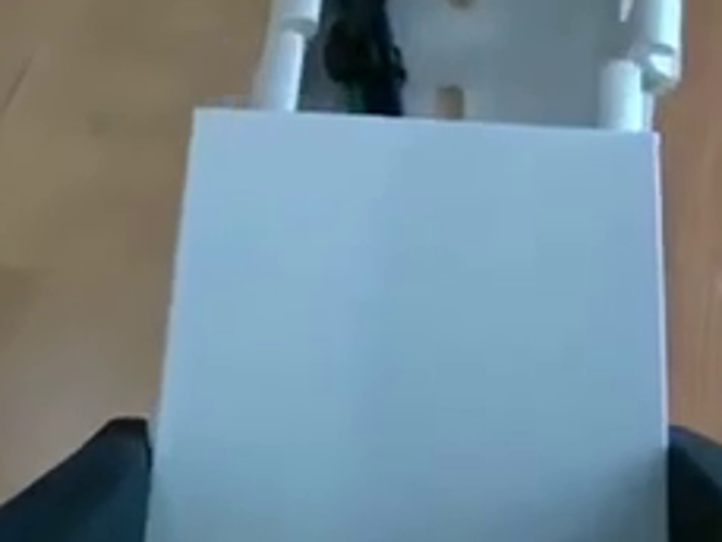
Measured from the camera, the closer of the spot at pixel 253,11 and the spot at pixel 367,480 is the spot at pixel 367,480.
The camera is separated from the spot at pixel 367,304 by 0.10 meters.
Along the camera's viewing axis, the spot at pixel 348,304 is 0.10 meters out.
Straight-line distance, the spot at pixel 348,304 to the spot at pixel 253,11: 0.07 meters.
